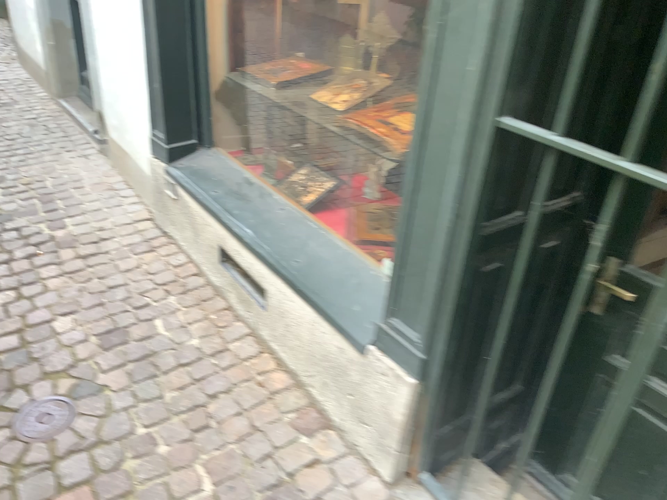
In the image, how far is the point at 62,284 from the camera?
7.79ft

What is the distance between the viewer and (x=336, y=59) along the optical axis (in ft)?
8.41

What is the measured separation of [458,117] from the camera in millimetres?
1117

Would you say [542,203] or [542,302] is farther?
[542,302]

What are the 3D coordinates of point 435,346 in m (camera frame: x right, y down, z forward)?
(0.28, 0.25, 1.43)

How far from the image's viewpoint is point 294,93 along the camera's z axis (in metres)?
2.19

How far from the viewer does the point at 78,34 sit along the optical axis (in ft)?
12.7

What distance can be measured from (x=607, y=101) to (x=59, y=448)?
182cm

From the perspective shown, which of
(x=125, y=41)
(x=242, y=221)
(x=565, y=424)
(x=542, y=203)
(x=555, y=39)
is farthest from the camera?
(x=125, y=41)

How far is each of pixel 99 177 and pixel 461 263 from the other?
8.68 feet

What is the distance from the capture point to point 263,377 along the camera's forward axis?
196cm

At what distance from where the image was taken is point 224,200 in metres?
2.24

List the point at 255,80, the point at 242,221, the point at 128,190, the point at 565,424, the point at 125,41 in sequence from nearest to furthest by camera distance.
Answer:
1. the point at 565,424
2. the point at 242,221
3. the point at 255,80
4. the point at 125,41
5. the point at 128,190

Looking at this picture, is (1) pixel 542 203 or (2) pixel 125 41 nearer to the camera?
(1) pixel 542 203

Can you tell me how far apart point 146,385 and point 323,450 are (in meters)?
0.66

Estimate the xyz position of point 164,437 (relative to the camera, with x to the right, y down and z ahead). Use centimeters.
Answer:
(-51, 58, 172)

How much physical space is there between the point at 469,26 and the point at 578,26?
0.35 meters

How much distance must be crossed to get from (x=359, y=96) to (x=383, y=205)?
431 millimetres

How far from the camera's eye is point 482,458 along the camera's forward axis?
2.04 m

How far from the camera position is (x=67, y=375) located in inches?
75.6

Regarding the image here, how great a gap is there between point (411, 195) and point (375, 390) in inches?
22.5

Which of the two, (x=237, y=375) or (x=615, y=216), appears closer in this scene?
(x=615, y=216)

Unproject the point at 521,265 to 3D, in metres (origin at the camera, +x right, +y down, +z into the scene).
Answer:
(0.48, 0.04, 1.37)
